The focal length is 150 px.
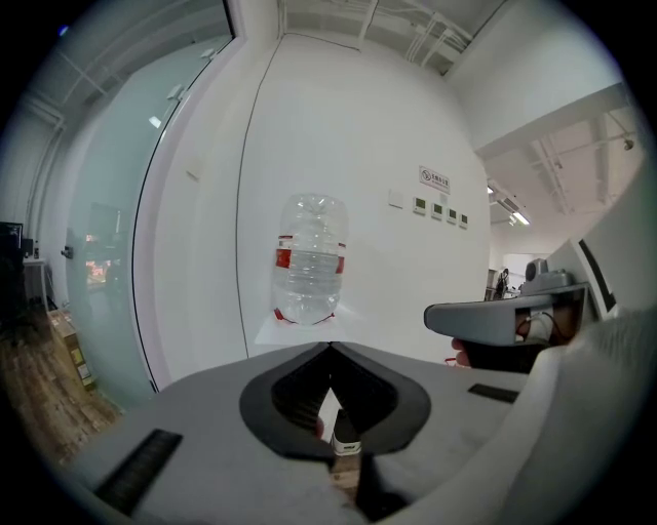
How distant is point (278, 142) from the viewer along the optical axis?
2.094 ft

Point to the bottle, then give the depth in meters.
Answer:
[311,256], 0.465 meters

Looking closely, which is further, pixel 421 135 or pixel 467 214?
pixel 467 214

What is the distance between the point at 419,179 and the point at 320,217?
2.397ft

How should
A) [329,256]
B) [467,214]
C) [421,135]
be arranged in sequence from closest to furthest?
[329,256]
[421,135]
[467,214]

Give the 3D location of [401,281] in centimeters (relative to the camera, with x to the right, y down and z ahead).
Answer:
(39.2, 10.0, 79.5)

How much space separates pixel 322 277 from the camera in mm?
478

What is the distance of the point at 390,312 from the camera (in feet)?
2.60

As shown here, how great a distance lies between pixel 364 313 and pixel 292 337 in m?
0.43

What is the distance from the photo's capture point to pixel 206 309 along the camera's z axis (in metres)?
0.62

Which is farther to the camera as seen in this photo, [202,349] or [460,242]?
[460,242]

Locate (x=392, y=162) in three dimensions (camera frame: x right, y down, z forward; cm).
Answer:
(35.5, -57.1, 75.0)

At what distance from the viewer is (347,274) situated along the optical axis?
743 mm

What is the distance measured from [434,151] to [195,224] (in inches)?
58.63

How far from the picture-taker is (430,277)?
0.83 meters

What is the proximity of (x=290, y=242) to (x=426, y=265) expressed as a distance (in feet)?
2.55

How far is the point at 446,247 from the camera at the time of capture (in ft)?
2.76

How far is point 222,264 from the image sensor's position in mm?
628
